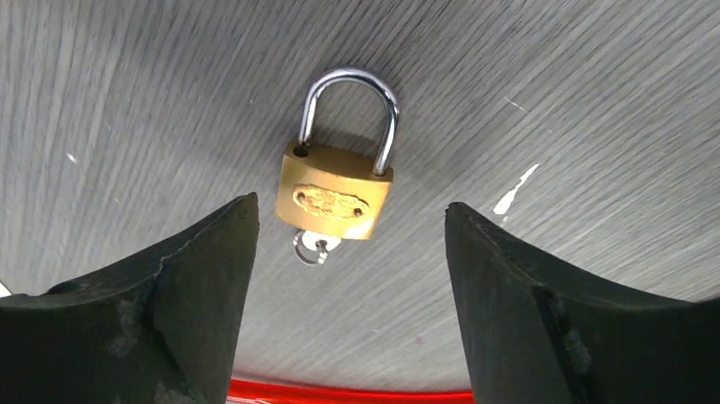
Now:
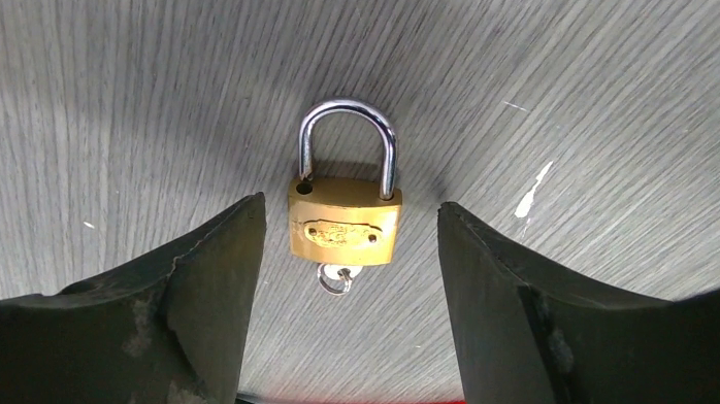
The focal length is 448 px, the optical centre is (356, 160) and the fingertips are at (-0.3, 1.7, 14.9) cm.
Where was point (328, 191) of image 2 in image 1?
[323, 158]
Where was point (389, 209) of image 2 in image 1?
[379, 185]
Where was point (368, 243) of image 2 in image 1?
[353, 216]
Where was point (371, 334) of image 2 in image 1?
[333, 312]
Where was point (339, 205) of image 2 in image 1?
[332, 173]
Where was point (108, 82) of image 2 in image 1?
[126, 13]
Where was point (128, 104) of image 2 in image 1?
[141, 39]
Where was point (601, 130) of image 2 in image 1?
[588, 141]
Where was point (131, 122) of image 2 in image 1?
[140, 58]
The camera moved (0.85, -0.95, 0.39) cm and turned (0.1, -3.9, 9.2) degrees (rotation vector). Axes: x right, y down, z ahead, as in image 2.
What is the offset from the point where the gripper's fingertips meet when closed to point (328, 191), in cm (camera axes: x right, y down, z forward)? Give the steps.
Same point in image 1: (323, 158)
Lens distortion: small
Without the rotation = (323, 158) rotated by (-0.1, 3.9, -9.2) degrees = (354, 162)
Shift in y = 162 - 191 = -29 px
Pixels from centre = 162 - 160 = 2 px
Depth = (focal length * move down - pixels from centre * move ahead) / shift = (448 * (-0.95) - 2 * 0.39) / (-29) = (-425.6 - 0.78) / (-29) = -426.38 / (-29) = 14.7 cm
Right of the camera = (x - centre x) * depth / focal length = (328 - 356) * 14.7 / 448 = -0.9 cm
Down from the camera = (y - centre y) * depth / focal length = (191 - 160) * 14.7 / 448 = 1.0 cm
From the fingertips = (right, down, depth) - fingertips = (-0.9, 1.0, 14.7) - (-0.3, 1.7, 14.9) = (-0.6, -0.7, -0.2) cm
Between the fingers? yes
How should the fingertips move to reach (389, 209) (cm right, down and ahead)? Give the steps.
Same point in image 1: (379, 185)
Lens distortion: small
Without the rotation = (379, 185) rotated by (-0.1, 3.9, -9.2) degrees = (413, 179)
Shift in y = 179 - 209 = -30 px
Pixels from centre = 179 - 160 = 19 px
Depth = (focal length * move down - pixels from centre * move ahead) / shift = (448 * (-0.95) - 19 * 0.39) / (-30) = (-425.6 - 7.41) / (-30) = -433.01 / (-30) = 14.4 cm
Right of the camera = (x - centre x) * depth / focal length = (389 - 356) * 14.4 / 448 = 1.1 cm
Down from the camera = (y - centre y) * depth / focal length = (209 - 160) * 14.4 / 448 = 1.6 cm
From the fingertips = (right, down, depth) - fingertips = (1.1, 1.6, 14.4) - (-0.3, 1.7, 14.9) = (1.4, -0.1, -0.5) cm
Between the fingers? yes
